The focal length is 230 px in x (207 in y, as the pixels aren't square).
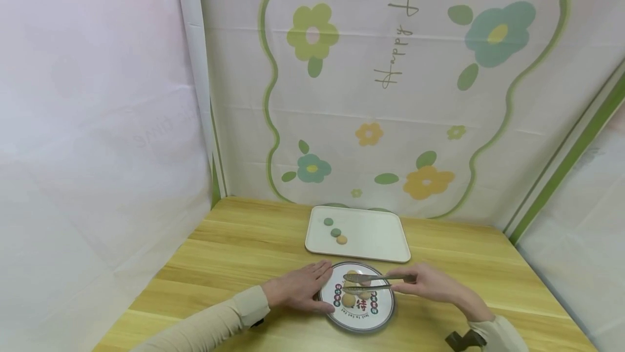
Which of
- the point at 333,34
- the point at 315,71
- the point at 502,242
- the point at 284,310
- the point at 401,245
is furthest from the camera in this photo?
the point at 502,242

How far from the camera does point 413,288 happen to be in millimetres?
442

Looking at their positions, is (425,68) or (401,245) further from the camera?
(401,245)

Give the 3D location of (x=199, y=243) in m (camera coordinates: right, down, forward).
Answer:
(-0.338, 0.221, 0.674)

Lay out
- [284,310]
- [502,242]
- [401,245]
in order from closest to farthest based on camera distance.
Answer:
[284,310] < [401,245] < [502,242]

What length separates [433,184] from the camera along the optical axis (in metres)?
0.738

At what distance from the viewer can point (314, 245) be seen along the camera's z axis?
2.209ft

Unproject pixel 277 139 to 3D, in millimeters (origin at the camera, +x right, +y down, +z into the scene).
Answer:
(-116, -132, 738)

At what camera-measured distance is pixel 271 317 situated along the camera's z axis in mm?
492

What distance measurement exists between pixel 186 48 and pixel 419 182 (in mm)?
792

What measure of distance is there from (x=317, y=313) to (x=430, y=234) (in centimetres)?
52.9

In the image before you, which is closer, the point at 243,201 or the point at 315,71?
the point at 315,71

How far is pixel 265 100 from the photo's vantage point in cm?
67.0

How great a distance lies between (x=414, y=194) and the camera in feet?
2.518

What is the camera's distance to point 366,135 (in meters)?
0.685

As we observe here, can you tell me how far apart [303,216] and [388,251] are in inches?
11.73

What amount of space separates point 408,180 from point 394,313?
0.425 meters

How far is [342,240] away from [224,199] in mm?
483

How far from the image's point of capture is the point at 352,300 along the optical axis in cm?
53.5

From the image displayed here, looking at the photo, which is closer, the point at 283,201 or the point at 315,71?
the point at 315,71

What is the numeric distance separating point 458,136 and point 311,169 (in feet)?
1.481

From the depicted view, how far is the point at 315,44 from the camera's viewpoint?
1.867ft

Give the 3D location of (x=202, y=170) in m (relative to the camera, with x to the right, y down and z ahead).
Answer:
(-0.344, -0.019, 0.707)
